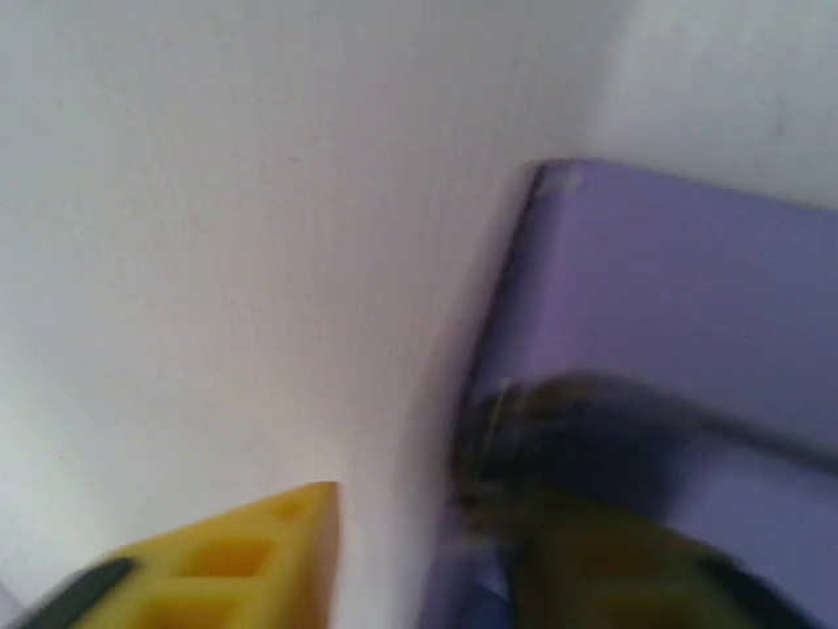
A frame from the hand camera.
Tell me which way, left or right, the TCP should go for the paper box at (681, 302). The answer is right.
